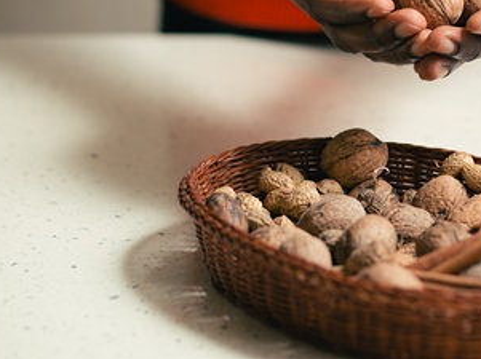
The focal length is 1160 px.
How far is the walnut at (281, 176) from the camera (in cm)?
93.3
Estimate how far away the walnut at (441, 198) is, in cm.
89.6
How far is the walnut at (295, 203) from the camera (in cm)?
90.4
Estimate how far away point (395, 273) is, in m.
0.74
